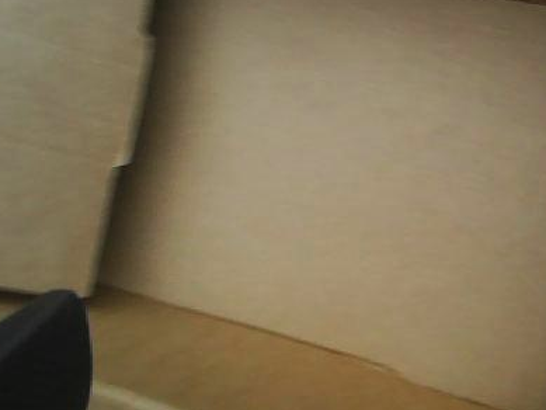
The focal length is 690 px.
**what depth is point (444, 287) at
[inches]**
About 11.9 inches

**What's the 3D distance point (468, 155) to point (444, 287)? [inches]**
About 2.3 inches

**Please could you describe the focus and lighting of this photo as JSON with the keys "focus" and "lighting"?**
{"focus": "soft and somewhat blurry", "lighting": "dim and uneven, with shadow toward the left"}

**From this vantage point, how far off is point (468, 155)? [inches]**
About 11.9 inches

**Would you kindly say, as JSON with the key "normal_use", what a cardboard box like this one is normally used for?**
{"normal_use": "packing, storing or shipping items"}

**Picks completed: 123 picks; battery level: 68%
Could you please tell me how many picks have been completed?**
123 picks

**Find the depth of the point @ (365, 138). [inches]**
About 12.4 inches

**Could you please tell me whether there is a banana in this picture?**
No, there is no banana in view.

